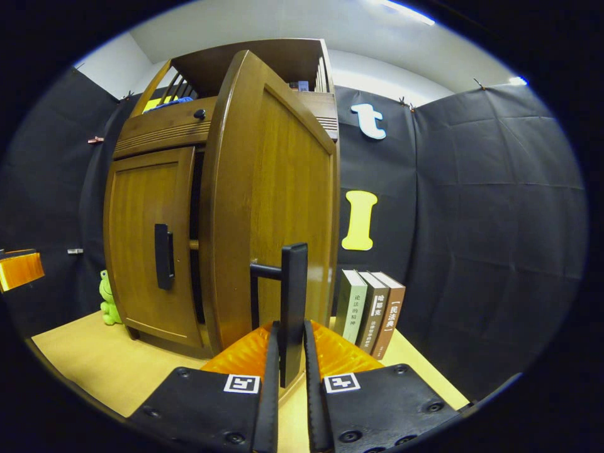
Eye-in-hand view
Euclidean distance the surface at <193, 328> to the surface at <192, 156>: 0.428m
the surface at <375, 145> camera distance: 0.961m
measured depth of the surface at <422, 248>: 0.941m
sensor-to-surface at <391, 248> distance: 1.002m
